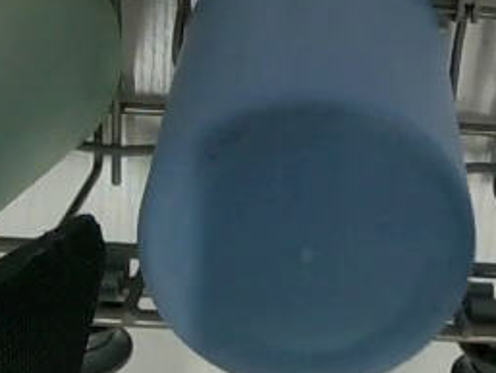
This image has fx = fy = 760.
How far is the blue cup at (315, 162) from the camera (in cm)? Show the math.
True span ≈ 5.4 cm
Endpoints: (151, 162), (462, 162)
Apparent span = 462 - 151 = 311 px
Depth = focal length * true span / apparent span = 760 * 5.4 / 311 = 13.2 cm
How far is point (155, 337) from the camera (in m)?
0.303
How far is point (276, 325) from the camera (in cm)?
13.7
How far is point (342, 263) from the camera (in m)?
0.132
